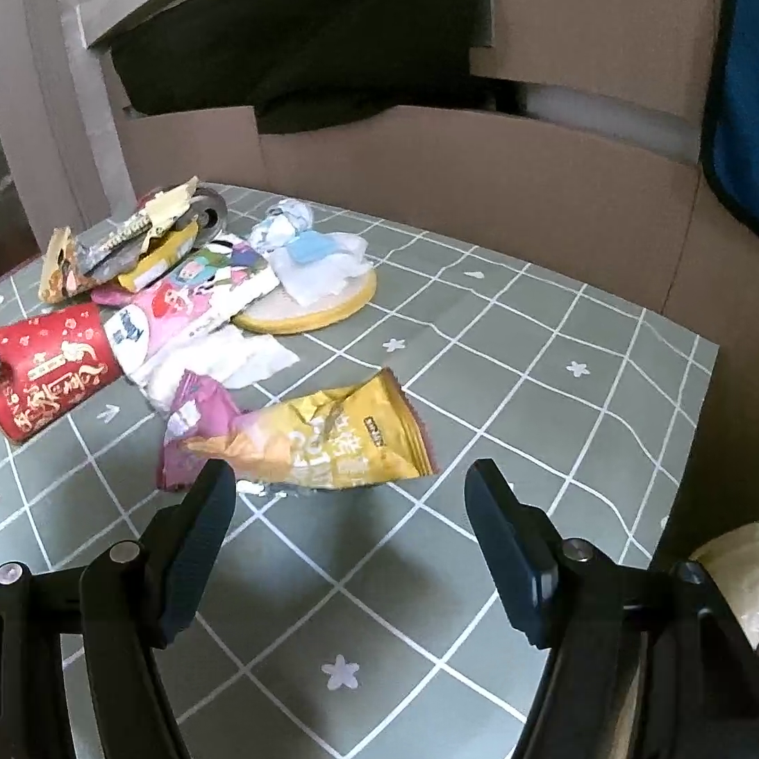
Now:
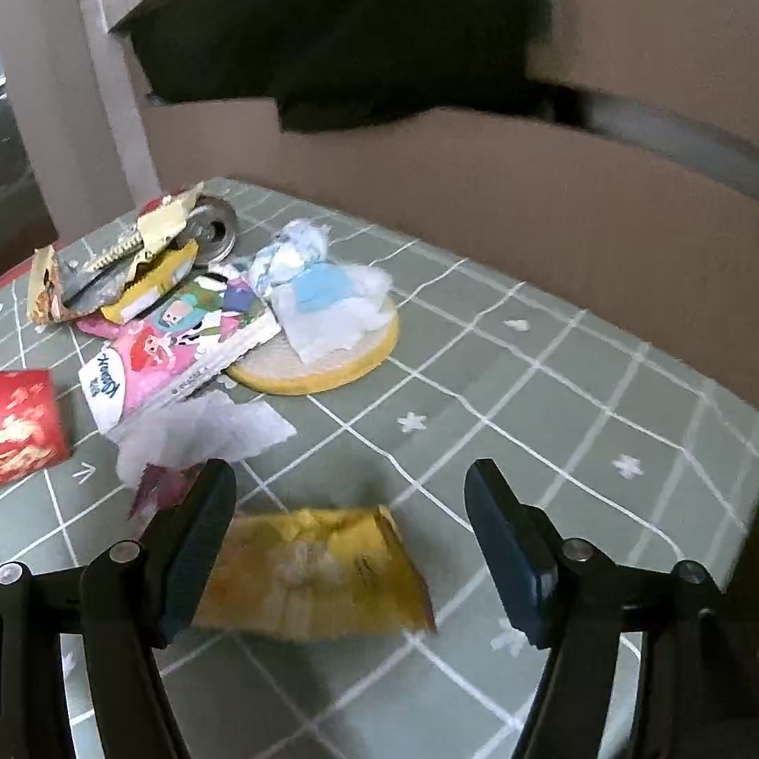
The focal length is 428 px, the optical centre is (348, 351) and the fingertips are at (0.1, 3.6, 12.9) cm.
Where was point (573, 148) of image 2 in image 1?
[513, 131]
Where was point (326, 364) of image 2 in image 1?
[320, 305]
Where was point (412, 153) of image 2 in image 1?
[377, 146]
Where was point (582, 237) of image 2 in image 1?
[524, 201]
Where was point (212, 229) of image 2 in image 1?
[207, 216]
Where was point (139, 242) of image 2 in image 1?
[147, 224]
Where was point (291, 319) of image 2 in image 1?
[287, 274]
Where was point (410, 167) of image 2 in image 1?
[375, 157]
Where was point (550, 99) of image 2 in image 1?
[492, 92]
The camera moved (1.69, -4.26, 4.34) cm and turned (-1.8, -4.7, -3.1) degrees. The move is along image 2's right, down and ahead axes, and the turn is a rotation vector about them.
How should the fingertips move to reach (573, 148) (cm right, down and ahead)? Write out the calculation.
Same point in image 1: (513, 131)
Lens distortion: too large to triangulate
Depth by eye ~ 20.0 cm
Right of the camera ~ 12.9 cm
Down from the camera ~ -11.6 cm
From the fingertips = (right, down, depth) - fingertips = (12.9, -11.6, 20.0) - (0.1, 3.6, 12.9) = (12.8, -15.2, 7.1) cm
If I closed now, would that point be between the fingertips? no
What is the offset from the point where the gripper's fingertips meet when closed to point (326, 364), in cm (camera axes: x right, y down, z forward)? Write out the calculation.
Same point in image 1: (320, 305)
Lens distortion: small
Without the rotation = (320, 305) rotated by (1.8, 4.7, 3.1) degrees = (358, 291)
Disparity in y = 291 - 364 = -73 px
Pixels from centre = 291 - 351 = -60 px
Depth = (focal length * move down - pixels from centre * move ahead) / disparity = (428 * (-4.26) - (-60) * 4.34) / (-73) = (-1823.28 - (-260.4)) / (-73) = -1562.88 / (-73) = 21.4 cm
Right of the camera = (x - centre x) * depth / focal length = (326 - 348) * 21.4 / 428 = -1.1 cm
Down from the camera = (y - centre y) * depth / focal length = (364 - 351) * 21.4 / 428 = 0.7 cm
From the fingertips = (right, down, depth) - fingertips = (-1.1, 0.7, 21.4) - (0.1, 3.6, 12.9) = (-1.2, -2.9, 8.5) cm
If I closed now, would that point be between the fingertips? no
